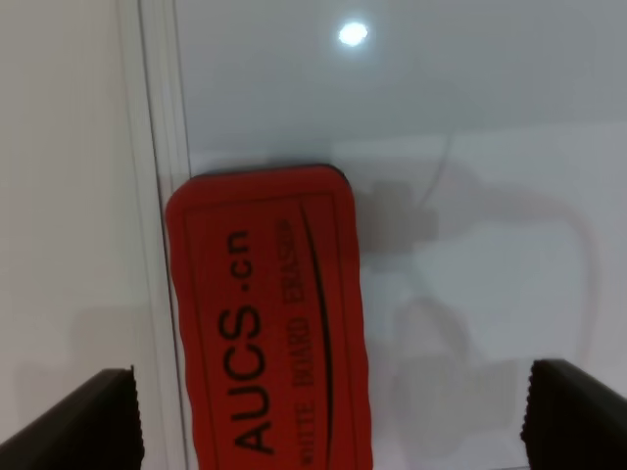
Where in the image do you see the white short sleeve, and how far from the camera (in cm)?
not in this picture

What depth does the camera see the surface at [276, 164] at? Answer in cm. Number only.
19

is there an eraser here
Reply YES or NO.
YES

